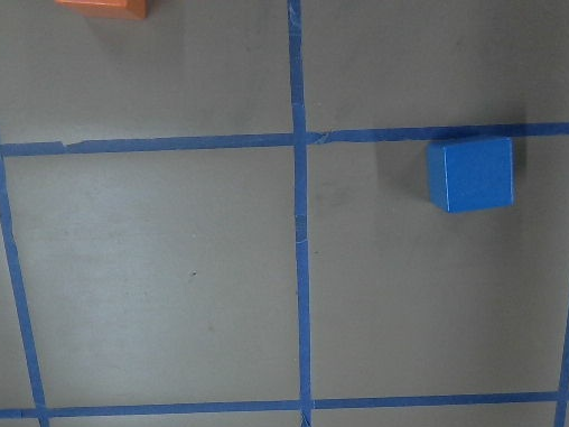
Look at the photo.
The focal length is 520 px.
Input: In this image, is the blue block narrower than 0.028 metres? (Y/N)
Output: N
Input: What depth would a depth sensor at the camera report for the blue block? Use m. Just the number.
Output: 0.374
